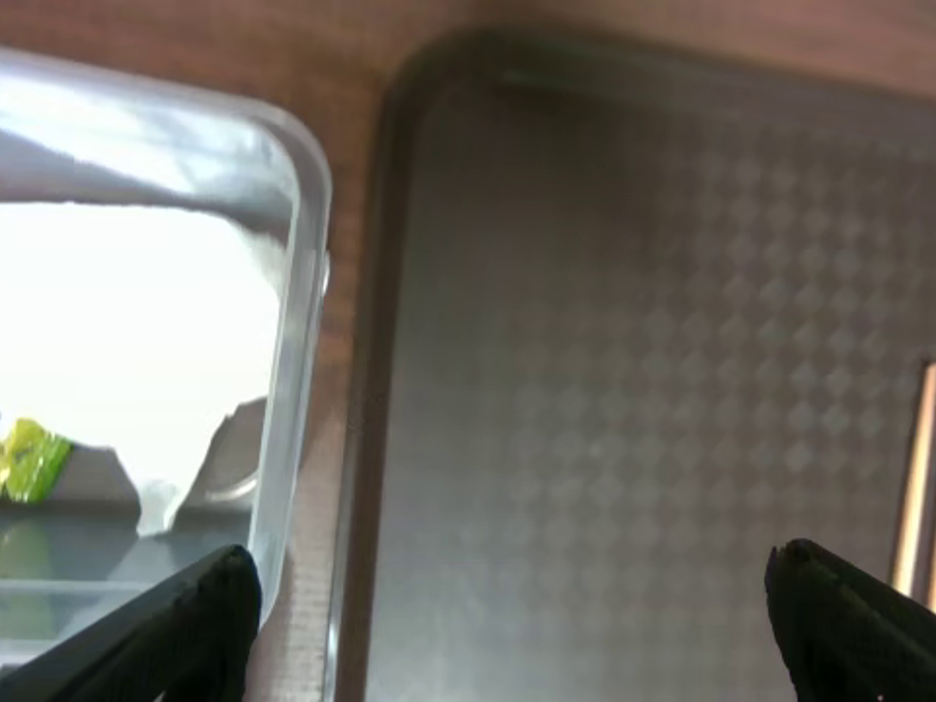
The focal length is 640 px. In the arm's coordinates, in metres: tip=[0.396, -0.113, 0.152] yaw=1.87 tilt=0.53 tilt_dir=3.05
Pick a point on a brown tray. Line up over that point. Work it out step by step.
Brown tray: pixel (695, 242)
Spot straight below the gripper: (427, 449)
Gap right in the image ≈ 0.112 m
Gap up in the image ≈ 0.086 m
Image right, in the arm's axes = (cos(yaw), sin(yaw)) = (cos(1.87), sin(1.87)) = (-0.295, 0.956)
Image up, in the arm's axes = (-sin(yaw), cos(yaw)) = (-0.956, -0.295)
Move = gap right × image right + gap up × image up = 0.112 × (-0.295, 0.956) + 0.086 × (-0.956, -0.295) = (-0.115, 0.082) m
Goal = tip + move = (0.396, -0.113) + (-0.115, 0.082) = (0.281, -0.031) m
Distance to move = √((-0.115)² + 0.082²) = 0.141 m
Lined up before moving (within 0.02 m)? 0.141 ≥ 0.02, so no
